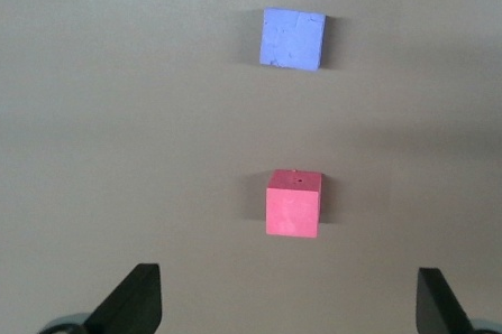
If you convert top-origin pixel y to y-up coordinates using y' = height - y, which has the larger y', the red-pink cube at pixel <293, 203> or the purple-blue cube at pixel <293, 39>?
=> the purple-blue cube
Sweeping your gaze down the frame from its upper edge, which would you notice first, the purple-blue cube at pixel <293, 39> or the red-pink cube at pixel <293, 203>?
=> the purple-blue cube
